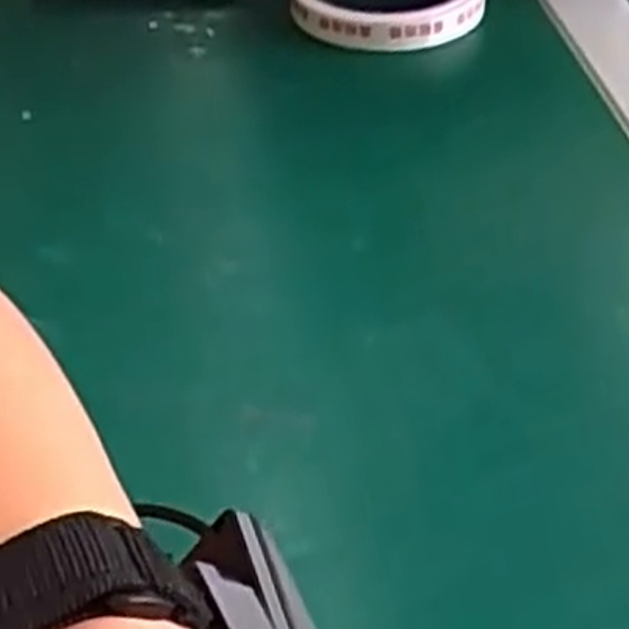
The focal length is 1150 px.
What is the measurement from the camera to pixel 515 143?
1.555ft

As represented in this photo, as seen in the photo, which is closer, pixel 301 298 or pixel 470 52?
pixel 301 298

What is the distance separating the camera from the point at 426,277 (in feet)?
1.33

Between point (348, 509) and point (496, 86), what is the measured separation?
254 mm

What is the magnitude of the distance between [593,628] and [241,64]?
0.33 m

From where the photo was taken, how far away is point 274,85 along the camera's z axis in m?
0.52

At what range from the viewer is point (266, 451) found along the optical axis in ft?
1.14

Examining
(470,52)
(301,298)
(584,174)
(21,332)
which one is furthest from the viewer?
(470,52)

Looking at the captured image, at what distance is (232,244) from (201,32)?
0.559 feet

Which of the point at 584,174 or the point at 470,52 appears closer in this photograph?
the point at 584,174

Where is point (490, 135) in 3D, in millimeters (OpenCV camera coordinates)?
(73, -74, 483)

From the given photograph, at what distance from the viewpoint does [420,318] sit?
39.0 cm

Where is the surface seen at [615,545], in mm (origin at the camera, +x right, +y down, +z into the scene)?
(84, 64, 316)

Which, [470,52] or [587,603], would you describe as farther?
[470,52]

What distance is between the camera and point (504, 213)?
43.5cm

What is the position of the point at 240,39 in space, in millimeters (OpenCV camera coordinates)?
(-35, -129, 557)

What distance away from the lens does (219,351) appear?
0.38 meters

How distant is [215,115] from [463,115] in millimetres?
107

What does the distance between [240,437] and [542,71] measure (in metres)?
0.24

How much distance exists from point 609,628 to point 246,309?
6.63 inches

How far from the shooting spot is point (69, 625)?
213 mm

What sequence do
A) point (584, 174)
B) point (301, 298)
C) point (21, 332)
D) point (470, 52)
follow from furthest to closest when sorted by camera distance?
1. point (470, 52)
2. point (584, 174)
3. point (301, 298)
4. point (21, 332)

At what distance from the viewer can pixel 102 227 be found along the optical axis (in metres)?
0.43
